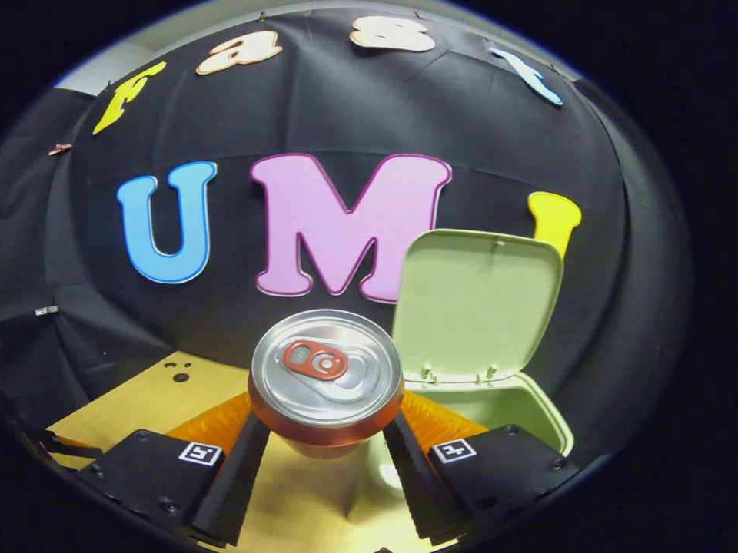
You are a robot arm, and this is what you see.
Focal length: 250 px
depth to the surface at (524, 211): 38.5 cm
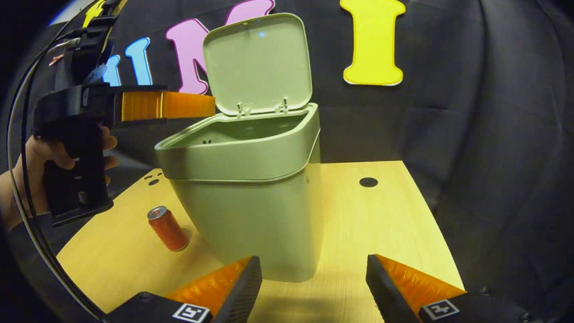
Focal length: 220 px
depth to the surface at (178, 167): 23.0 cm
